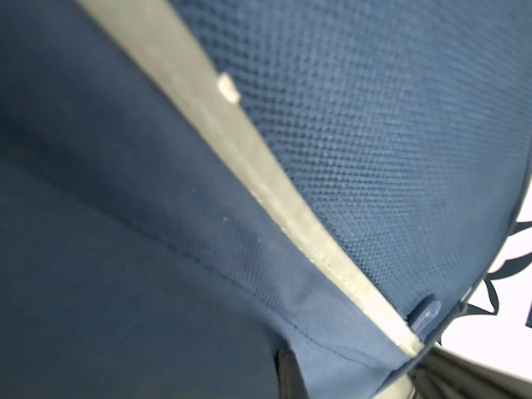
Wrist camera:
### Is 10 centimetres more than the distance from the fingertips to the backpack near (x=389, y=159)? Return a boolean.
true

